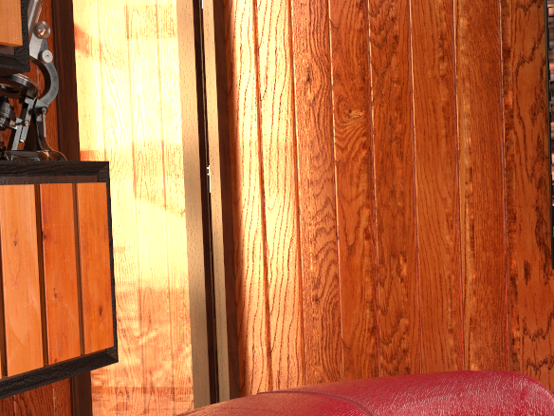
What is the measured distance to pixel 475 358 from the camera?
224 centimetres

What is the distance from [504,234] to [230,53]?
97cm

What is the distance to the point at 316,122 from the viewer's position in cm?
243

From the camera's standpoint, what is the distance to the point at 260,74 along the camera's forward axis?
98.7 inches

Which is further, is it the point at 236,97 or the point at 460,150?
the point at 236,97

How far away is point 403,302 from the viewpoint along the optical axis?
2.33 m

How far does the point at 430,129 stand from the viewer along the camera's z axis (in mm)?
2272

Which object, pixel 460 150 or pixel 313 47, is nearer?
pixel 460 150

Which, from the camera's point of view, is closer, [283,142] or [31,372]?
[31,372]

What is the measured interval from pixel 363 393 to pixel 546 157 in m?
1.52

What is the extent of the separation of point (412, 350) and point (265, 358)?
1.53ft

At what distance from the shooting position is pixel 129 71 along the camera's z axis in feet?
8.59

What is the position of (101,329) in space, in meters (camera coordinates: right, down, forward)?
(-0.33, 0.22, 1.55)

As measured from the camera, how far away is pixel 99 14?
2646 millimetres

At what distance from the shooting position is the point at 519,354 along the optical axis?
219 centimetres

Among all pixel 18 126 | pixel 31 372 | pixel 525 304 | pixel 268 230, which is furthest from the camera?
pixel 268 230

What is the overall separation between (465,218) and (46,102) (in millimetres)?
1162

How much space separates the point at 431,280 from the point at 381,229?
0.64 feet

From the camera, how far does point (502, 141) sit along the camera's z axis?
2186 millimetres

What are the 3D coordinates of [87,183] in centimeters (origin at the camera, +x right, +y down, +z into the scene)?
(-35, -4, 152)

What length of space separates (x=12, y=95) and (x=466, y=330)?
1.32 meters

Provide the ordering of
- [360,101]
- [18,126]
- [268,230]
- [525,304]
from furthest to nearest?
[268,230]
[360,101]
[525,304]
[18,126]

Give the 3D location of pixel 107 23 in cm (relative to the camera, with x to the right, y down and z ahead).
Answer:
(-53, -58, 264)
